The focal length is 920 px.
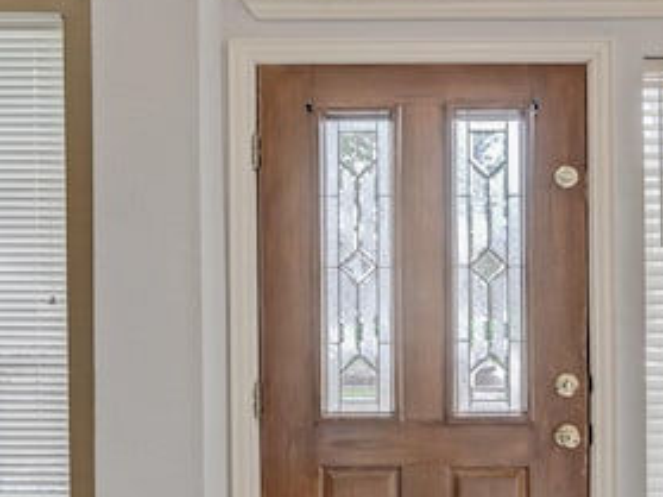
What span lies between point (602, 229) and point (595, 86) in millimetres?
420

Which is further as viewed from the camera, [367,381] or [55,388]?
[55,388]

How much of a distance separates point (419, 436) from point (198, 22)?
4.32 feet

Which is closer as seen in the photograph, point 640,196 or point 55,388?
point 640,196

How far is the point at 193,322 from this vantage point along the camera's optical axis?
243 centimetres

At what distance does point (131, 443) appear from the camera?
95.4 inches

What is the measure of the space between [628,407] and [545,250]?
52cm

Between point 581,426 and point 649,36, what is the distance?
1167 mm

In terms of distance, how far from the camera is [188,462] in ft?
7.90

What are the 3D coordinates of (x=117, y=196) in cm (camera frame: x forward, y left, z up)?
(245, 54, 13)

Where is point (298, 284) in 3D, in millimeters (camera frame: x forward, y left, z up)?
(2752, 92, -107)

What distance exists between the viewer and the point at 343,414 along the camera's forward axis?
9.00 feet

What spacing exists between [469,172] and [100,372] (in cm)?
118

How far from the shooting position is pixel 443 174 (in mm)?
2730

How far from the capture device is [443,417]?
2.71 m

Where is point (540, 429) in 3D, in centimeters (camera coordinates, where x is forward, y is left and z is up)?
(267, -62, -54)

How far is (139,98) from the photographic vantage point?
8.07 feet

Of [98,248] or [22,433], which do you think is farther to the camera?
[22,433]

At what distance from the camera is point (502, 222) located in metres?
2.72

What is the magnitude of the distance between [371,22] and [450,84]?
29 cm

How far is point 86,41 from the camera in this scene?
4.17 metres
